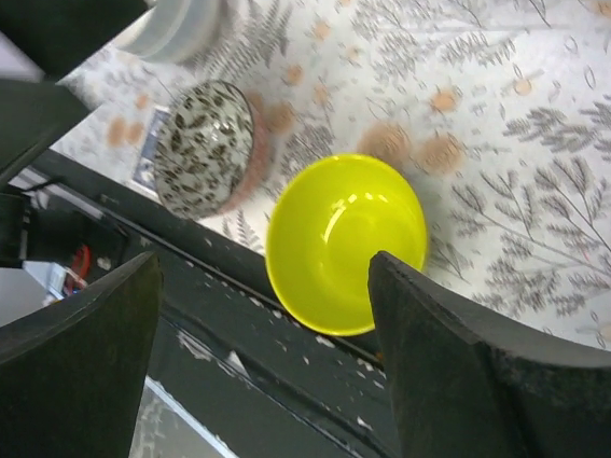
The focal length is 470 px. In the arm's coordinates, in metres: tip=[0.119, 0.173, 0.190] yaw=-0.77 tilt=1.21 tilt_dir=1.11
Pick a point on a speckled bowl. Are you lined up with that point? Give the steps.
Speckled bowl: at (206, 148)
Where the gripper would land, going straight down: (455, 284)
Offset right in the image ≈ -0.208 m
Offset up in the image ≈ 0.131 m
Image right, in the arm's axes = (cos(yaw), sin(yaw)) = (cos(-0.77), sin(-0.77)) = (0.718, -0.696)
Image up, in the arm's axes = (-sin(yaw), cos(yaw)) = (0.696, 0.718)
Move = offset right × image right + offset up × image up = -0.208 × (0.718, -0.696) + 0.131 × (0.696, 0.718) = (-0.058, 0.239) m
Target = tip + move = (0.119, 0.173) + (-0.058, 0.239) = (0.061, 0.412) m
Length of the move = √((-0.058)² + 0.239²) = 0.246 m
Lined up (within 0.02 m)? 0.246 ≥ 0.02, so no
